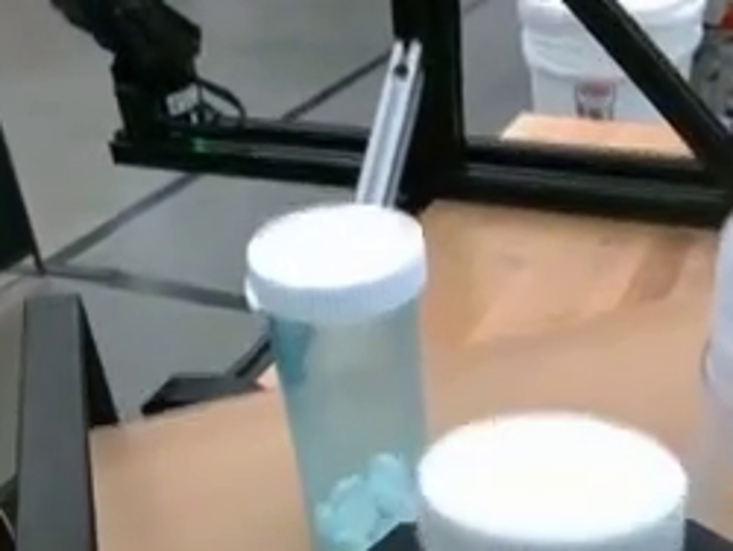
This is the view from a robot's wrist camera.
Check whether the width of the white cap at (338,256) is under 6 cm. Answer yes or no.
Yes

How far away does the white cap at (338,256) sit from the point where this was shot? Roughly is fine.
From the viewpoint of this photo, the white cap at (338,256) is 13 cm away.

